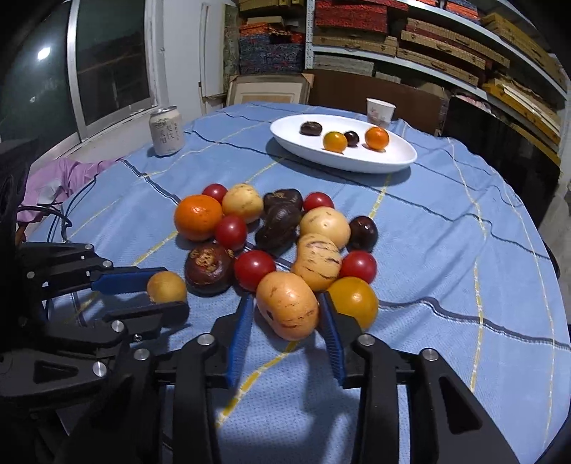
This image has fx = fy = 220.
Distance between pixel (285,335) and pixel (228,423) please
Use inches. 2.6 inches
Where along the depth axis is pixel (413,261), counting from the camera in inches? 7.2 inches
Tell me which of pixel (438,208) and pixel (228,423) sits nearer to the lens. pixel (228,423)
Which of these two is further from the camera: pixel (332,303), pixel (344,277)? pixel (344,277)
